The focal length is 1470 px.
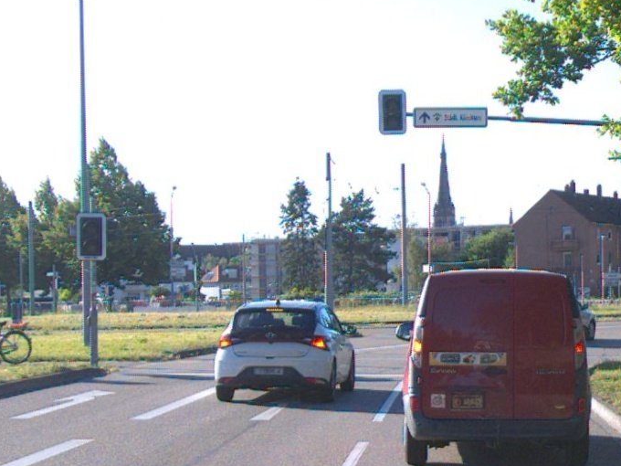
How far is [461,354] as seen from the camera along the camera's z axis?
1297cm

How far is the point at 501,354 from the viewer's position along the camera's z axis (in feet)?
42.4

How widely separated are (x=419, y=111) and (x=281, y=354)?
584 inches

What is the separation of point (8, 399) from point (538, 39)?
9.25 metres

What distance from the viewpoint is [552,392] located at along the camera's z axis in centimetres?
1285

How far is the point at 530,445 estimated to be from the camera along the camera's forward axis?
1379 centimetres

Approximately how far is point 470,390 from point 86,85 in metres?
27.5

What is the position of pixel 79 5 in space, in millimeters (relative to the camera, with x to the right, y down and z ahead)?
(-5807, -5518, 38880)

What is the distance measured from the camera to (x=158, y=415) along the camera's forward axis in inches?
773

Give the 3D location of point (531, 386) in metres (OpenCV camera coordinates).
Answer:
(1.94, 1.28, 12.88)

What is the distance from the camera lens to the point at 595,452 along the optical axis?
1357 centimetres

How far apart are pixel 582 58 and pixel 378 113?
47.2 ft

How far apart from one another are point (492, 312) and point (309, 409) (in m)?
7.69

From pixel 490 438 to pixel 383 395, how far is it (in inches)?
408

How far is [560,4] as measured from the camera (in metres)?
18.1

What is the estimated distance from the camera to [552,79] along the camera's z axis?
67.2 feet

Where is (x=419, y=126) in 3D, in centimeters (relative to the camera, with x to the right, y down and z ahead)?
(258, -241, 3500)

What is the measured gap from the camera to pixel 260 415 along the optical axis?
19.4 m
